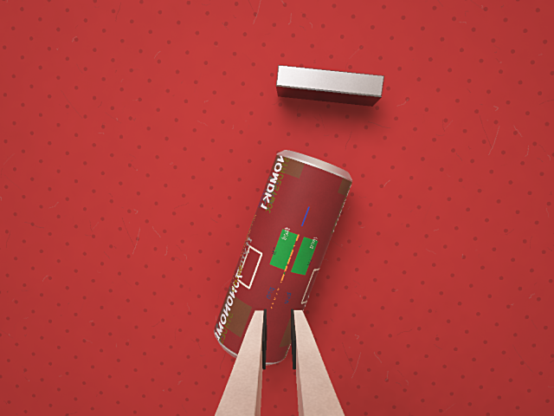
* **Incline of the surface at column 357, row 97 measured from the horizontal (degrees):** 88
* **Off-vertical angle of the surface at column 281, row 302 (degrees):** 70
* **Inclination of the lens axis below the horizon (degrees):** 85
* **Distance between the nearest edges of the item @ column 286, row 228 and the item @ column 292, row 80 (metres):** 0.041
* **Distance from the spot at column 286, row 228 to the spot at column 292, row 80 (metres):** 0.097
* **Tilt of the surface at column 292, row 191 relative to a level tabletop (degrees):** 19
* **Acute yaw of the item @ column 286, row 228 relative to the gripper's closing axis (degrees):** 70
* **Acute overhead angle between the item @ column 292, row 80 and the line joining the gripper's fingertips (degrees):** 7
